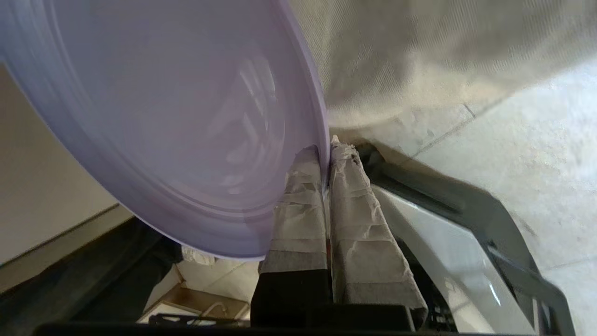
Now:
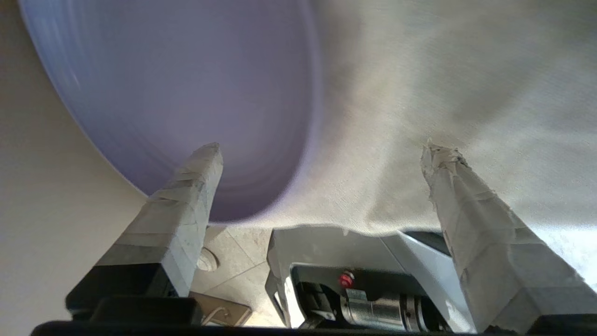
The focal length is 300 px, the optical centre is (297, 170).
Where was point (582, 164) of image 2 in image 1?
out of view
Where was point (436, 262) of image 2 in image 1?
[424, 224]
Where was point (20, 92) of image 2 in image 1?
out of view
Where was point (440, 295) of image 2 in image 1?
[430, 260]
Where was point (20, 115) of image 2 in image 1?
out of view
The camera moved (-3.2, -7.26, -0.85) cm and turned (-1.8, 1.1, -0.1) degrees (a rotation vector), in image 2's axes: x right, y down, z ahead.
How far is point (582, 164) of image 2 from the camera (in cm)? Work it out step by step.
Same point in image 1: out of view, so can't triangulate
Depth by eye ≈ 11.2 cm
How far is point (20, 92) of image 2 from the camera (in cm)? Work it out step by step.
Same point in image 1: out of view, so can't triangulate
Depth by eye ≈ 20.9 cm
